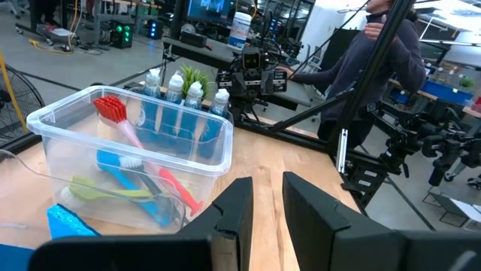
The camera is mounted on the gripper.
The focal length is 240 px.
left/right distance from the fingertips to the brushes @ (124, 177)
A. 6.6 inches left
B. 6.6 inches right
A. 6.6 inches left
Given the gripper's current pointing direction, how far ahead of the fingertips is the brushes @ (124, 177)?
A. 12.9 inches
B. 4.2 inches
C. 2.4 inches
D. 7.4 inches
D. 7.4 inches
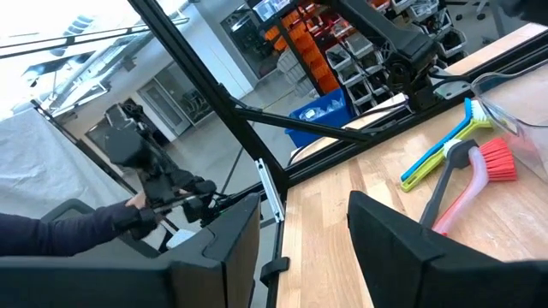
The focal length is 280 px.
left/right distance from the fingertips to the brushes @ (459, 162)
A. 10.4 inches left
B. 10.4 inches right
B. 10.4 inches right
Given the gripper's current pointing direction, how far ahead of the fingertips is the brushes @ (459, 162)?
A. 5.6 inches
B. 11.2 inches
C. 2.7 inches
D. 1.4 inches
B. 11.2 inches
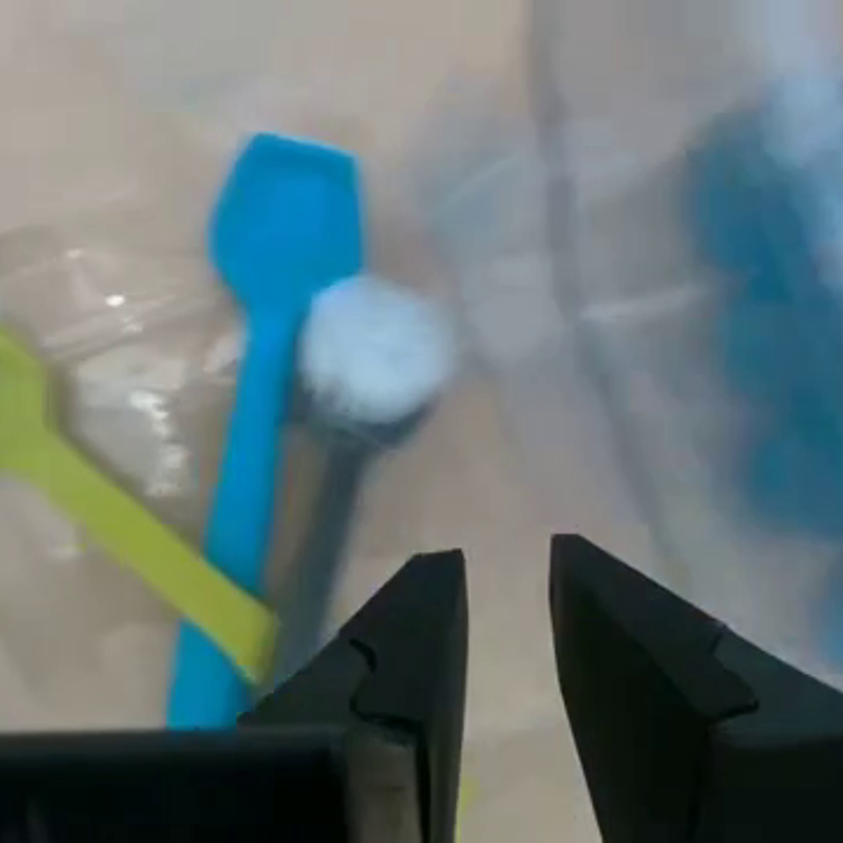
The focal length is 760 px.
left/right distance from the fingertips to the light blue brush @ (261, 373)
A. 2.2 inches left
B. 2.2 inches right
A. 2.2 inches left
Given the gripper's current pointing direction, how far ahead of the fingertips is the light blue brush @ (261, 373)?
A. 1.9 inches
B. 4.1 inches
B. 4.1 inches
